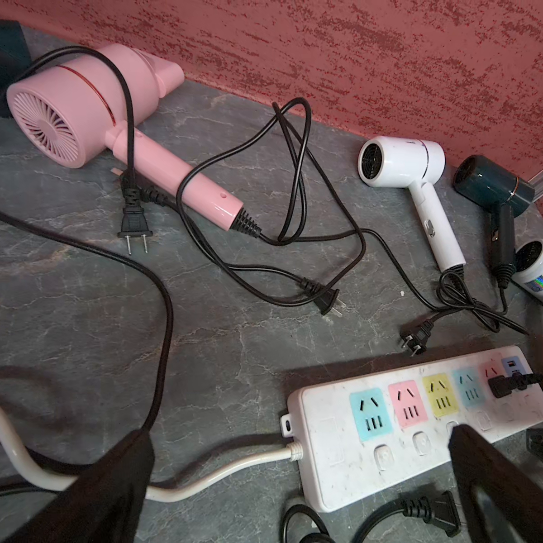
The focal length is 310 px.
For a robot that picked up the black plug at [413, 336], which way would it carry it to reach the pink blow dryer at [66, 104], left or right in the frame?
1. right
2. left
2
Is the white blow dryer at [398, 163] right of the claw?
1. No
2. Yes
2
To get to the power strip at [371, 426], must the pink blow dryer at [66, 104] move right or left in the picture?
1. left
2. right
2
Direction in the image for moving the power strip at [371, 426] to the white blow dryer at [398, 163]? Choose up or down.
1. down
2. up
2
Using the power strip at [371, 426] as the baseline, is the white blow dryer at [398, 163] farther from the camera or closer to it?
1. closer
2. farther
2
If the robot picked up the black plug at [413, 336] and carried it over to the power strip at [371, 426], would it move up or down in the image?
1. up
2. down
2
